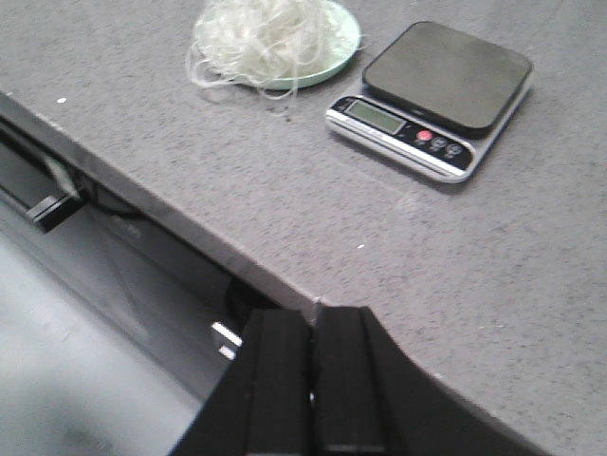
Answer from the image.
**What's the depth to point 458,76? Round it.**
Around 47 cm.

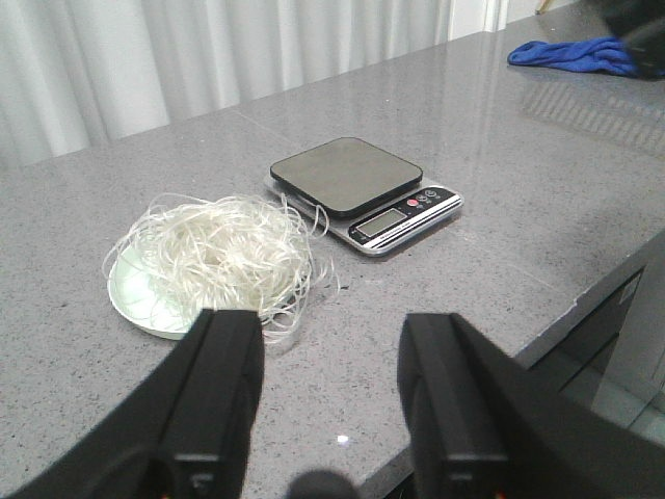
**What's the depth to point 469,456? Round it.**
Around 8 cm.

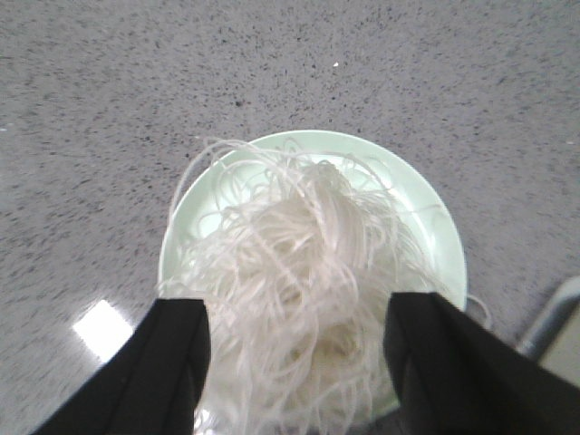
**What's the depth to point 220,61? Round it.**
Around 34 cm.

